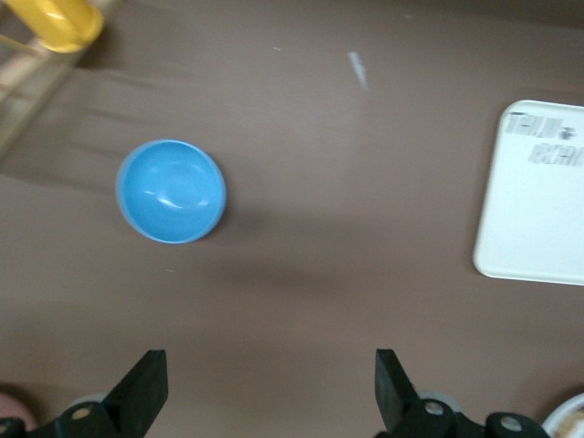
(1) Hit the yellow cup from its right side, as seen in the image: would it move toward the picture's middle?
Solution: No
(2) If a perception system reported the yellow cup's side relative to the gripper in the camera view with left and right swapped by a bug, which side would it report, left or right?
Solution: Right
